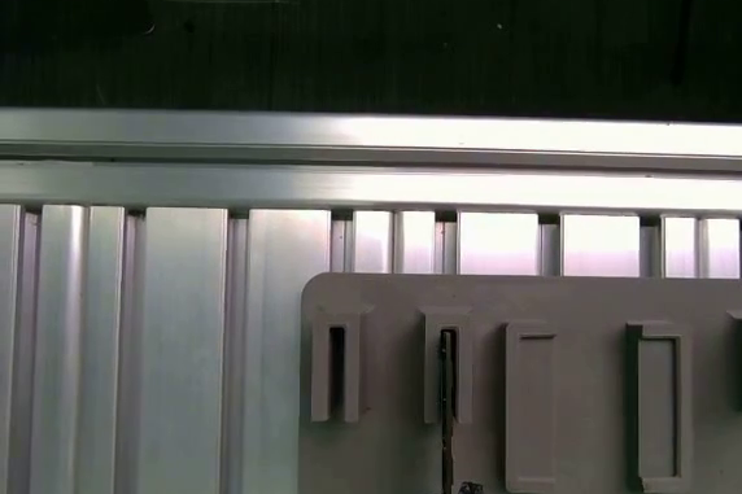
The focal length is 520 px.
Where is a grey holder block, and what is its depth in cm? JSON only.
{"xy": [658, 346], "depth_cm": 18.0}
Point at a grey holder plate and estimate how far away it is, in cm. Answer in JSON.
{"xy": [644, 420], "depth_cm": 17.9}
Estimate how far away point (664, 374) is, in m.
0.18
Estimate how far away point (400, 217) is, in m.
0.20
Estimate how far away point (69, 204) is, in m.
0.20
